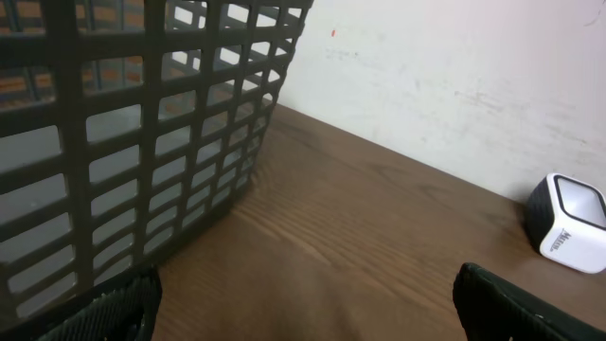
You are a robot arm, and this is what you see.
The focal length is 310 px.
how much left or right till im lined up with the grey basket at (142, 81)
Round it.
left 7 cm
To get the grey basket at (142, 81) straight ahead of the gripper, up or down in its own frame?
up
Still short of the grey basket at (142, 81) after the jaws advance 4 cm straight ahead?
yes
